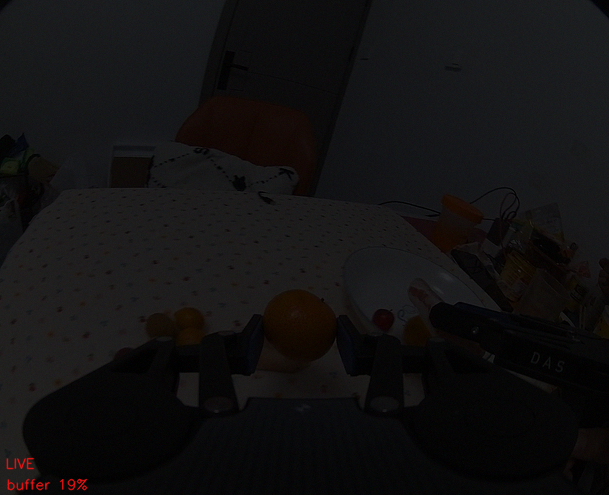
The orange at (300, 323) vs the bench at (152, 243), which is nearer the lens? Going with the orange.
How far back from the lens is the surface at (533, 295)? The camera is 34.5 cm from the surface at (533, 295).
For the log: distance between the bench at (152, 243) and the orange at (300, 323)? I get 26.4 cm.
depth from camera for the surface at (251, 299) About 28.8 cm from the camera.
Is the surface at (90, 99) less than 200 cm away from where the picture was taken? yes
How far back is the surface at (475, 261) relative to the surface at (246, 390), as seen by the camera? Roughly 30.4 cm farther from the camera.
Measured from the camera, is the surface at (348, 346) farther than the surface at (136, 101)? no
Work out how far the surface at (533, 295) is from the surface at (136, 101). Estimated: 181.8 cm.
